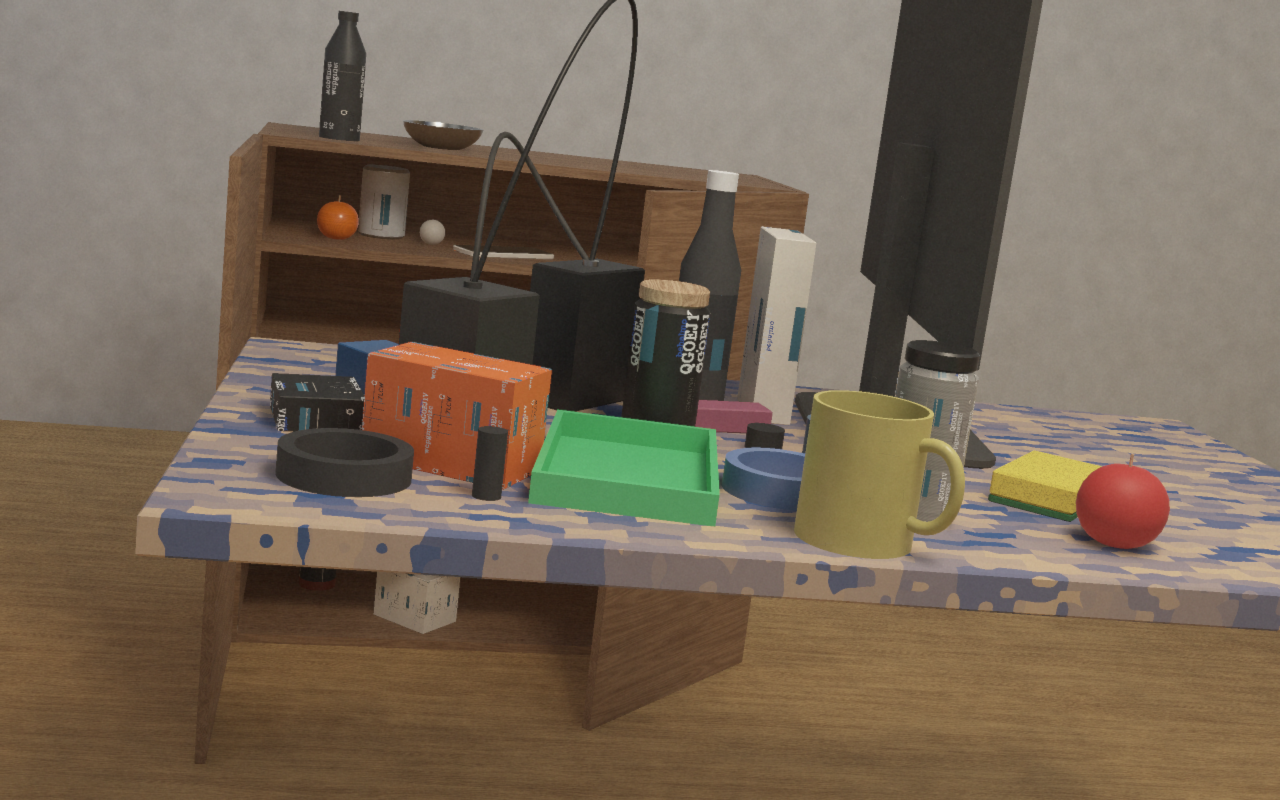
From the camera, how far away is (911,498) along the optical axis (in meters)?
1.058

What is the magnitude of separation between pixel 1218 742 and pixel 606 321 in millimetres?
1509

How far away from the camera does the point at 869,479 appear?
104.1cm

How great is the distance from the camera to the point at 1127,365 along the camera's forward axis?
3840 millimetres

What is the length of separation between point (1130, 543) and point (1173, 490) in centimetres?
25.8

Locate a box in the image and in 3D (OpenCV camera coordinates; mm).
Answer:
[316, 402], at (-263, 2, 1200)

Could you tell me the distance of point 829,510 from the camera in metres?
1.055

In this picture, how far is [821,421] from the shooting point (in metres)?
1.056

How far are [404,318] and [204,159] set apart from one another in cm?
222.3

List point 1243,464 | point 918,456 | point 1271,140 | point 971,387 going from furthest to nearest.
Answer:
point 1271,140 → point 1243,464 → point 971,387 → point 918,456

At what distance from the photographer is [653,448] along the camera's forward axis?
1275 mm

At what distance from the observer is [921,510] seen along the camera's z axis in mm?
1135

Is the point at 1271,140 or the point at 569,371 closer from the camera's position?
the point at 569,371

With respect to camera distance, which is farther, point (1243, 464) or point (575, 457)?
point (1243, 464)

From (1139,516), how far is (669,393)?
406mm

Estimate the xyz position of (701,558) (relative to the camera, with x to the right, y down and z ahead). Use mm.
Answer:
(43, 110, 1022)

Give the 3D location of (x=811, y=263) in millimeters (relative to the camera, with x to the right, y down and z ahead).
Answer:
(163, -130, 1403)

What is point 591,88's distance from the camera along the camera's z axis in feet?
11.191
